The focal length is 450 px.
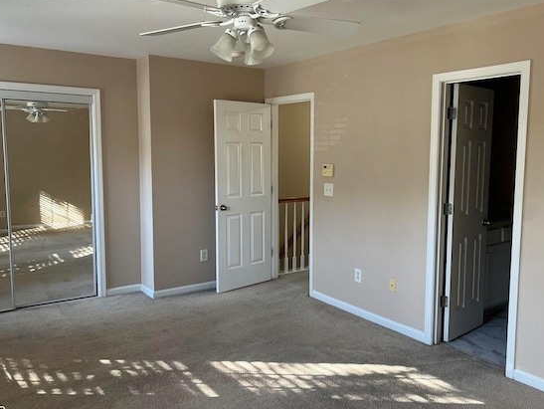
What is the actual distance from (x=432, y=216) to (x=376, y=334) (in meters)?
1.09

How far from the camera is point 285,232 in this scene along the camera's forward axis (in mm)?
5671

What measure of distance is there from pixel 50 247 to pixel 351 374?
316 centimetres

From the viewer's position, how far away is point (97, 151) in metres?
4.51

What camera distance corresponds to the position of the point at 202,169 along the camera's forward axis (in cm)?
486

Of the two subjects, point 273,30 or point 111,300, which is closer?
point 273,30

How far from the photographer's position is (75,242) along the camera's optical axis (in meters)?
4.63

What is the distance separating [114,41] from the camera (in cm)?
385

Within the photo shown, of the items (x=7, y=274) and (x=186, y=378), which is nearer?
(x=186, y=378)

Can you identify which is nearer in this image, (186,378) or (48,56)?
(186,378)

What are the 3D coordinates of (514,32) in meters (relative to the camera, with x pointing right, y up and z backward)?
(1.57, 1.11, -2.85)

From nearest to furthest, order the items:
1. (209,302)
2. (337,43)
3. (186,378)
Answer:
(186,378) < (337,43) < (209,302)

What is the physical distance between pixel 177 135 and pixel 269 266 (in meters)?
1.81

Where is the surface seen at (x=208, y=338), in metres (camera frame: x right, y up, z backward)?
(-0.51, -1.07, -3.67)

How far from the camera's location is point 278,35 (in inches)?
140

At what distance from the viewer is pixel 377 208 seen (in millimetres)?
3894

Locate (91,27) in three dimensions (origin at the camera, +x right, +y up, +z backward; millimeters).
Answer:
(-1341, 1321, -3392)

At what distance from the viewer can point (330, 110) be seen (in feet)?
14.1

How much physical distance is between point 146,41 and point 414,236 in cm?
275

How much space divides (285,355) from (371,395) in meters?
0.76

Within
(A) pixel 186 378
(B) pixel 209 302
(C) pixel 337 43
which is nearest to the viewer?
(A) pixel 186 378

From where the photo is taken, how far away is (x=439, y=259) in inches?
138

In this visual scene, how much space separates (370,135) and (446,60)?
2.91ft
